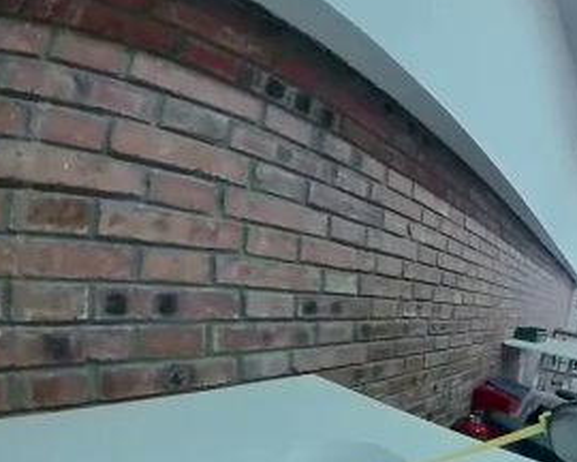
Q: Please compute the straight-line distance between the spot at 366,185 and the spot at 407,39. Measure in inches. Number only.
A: 13.3
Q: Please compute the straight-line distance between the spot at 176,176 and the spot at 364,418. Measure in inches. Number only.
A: 19.1
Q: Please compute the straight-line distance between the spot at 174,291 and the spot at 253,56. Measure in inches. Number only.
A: 17.4
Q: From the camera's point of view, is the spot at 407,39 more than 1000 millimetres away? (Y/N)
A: N
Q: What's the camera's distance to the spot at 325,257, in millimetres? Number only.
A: 714
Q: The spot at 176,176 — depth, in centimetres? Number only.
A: 54.8
